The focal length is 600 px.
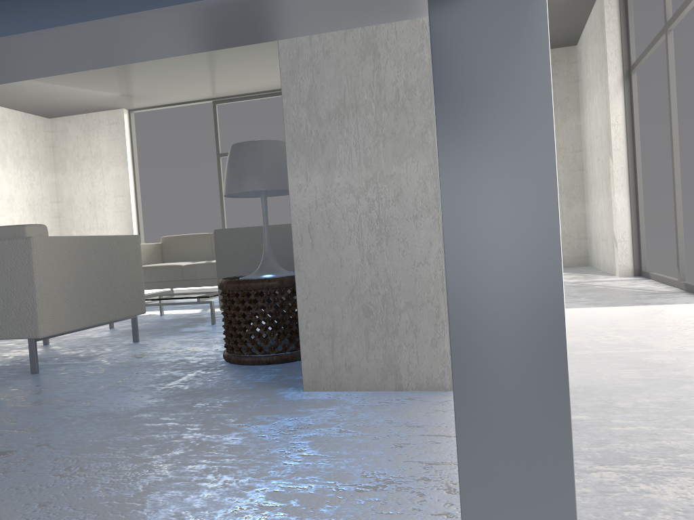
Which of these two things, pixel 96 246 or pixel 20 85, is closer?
pixel 96 246

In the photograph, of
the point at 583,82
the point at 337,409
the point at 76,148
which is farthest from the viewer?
the point at 76,148

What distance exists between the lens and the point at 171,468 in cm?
135

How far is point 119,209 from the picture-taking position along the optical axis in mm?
8327

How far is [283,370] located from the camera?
233 centimetres

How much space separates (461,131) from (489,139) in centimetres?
3

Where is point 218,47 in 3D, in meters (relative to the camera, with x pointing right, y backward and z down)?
(-0.15, -0.69, -0.25)

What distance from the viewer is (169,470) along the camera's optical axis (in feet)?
4.40

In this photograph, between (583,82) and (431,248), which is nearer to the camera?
(431,248)

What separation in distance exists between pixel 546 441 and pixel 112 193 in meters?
8.59

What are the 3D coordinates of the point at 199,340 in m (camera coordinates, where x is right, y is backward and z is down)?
(-0.79, -3.23, 0.43)

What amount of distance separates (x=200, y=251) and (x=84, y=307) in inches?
129

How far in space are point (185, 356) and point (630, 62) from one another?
439cm

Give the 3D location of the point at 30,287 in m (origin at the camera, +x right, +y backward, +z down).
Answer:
(-1.35, -2.57, 0.12)

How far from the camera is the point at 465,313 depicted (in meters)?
0.55

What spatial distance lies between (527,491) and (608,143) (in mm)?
5341

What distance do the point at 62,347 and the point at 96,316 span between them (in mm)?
580

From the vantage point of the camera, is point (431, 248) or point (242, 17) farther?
point (431, 248)

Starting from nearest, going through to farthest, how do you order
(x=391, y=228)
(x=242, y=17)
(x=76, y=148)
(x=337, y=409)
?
(x=242, y=17)
(x=337, y=409)
(x=391, y=228)
(x=76, y=148)

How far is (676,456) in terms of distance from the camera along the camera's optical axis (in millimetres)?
1221

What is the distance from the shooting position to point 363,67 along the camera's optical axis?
1862 millimetres

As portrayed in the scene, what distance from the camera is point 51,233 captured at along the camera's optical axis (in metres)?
8.43

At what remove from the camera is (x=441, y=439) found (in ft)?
4.64
